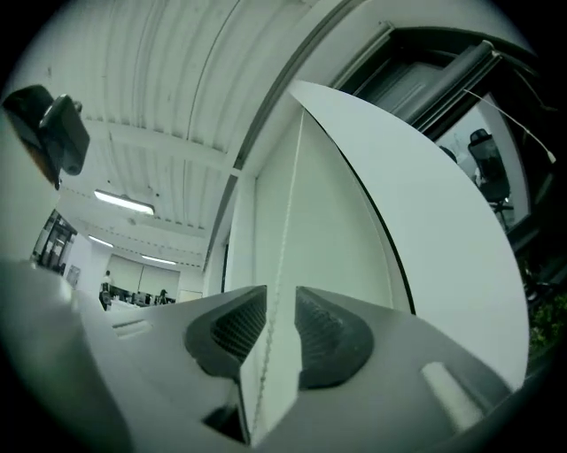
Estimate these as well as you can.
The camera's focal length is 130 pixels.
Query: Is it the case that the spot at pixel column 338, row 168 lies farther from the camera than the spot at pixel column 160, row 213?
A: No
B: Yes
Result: A
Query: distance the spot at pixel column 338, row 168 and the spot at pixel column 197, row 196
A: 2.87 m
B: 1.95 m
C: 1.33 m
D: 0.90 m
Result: B
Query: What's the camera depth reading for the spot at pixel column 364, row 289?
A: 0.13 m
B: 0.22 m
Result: B
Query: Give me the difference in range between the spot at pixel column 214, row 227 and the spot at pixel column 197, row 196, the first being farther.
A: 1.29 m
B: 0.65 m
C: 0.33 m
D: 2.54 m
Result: C
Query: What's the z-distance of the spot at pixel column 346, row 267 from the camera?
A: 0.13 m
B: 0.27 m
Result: B
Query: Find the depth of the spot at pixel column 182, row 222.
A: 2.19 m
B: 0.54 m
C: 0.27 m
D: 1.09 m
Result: A
